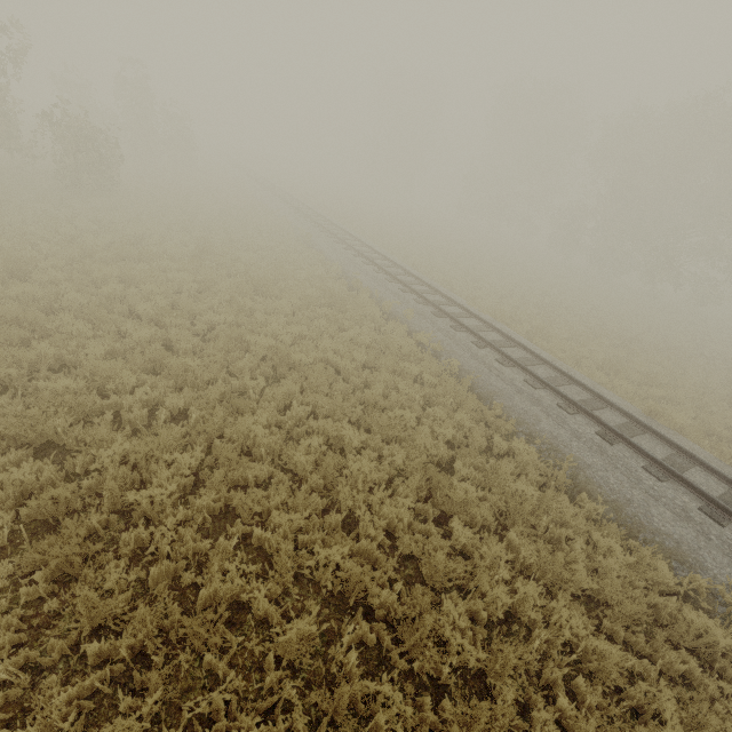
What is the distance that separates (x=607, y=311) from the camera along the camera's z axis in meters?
24.1

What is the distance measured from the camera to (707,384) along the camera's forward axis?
1675 cm

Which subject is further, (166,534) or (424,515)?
(424,515)

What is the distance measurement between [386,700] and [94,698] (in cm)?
302

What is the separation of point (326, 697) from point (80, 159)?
76.5 ft

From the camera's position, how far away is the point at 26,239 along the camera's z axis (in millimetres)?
11844

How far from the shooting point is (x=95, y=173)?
1959cm

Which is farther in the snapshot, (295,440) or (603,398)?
(603,398)

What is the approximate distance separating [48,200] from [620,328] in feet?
97.9

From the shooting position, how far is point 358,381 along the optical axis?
976 cm

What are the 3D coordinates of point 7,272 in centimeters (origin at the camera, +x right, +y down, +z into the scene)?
(-1002, -260, 1023)

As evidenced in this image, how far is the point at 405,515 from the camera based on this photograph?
617 centimetres

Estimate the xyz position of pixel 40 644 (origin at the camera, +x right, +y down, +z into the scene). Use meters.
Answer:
(-3.55, 3.04, 4.00)

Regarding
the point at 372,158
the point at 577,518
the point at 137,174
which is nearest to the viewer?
the point at 577,518

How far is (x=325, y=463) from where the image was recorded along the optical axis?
21.6 ft

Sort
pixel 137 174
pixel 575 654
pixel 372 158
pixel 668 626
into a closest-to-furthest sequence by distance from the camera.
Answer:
pixel 575 654
pixel 668 626
pixel 137 174
pixel 372 158

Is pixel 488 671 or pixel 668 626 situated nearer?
pixel 488 671

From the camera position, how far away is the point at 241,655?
4336mm
